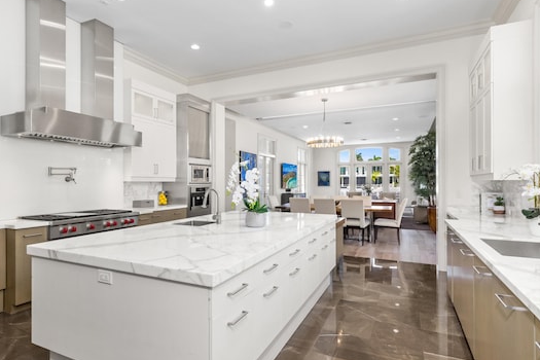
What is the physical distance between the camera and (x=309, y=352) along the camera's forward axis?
7.44 ft

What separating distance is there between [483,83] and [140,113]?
427 centimetres

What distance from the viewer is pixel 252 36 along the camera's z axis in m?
4.48

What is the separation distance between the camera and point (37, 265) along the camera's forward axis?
1799mm

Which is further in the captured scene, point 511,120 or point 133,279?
point 511,120

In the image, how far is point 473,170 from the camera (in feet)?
12.7

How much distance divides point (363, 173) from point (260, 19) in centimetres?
1157

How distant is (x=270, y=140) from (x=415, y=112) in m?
4.30

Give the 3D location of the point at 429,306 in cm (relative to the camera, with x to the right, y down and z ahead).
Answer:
(157, 125, 318)

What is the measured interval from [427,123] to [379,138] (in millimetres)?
2995

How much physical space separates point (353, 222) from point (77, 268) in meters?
5.39

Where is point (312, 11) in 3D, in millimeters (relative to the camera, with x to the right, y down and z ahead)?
(497, -2011, 3886)

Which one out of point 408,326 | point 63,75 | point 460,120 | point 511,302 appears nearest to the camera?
point 511,302

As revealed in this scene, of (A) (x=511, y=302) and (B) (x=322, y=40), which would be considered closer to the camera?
(A) (x=511, y=302)

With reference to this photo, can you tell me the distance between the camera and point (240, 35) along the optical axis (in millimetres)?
4443

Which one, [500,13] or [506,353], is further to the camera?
[500,13]

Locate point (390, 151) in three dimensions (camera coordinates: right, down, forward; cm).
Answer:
(525, -123, 1424)

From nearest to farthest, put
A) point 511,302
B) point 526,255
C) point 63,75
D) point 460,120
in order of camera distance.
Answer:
point 511,302 < point 526,255 < point 63,75 < point 460,120

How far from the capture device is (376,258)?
5131 millimetres

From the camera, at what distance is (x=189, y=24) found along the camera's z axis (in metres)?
4.12

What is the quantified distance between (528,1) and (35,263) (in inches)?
183

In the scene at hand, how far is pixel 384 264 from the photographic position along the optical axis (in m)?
4.76

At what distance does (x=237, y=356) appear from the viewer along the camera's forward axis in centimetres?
153
